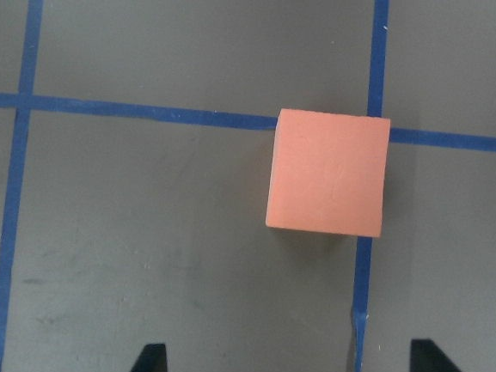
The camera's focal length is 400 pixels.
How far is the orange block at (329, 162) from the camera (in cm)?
21.2
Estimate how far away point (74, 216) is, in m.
0.266
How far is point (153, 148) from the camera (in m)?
0.268
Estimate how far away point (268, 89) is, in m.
0.270
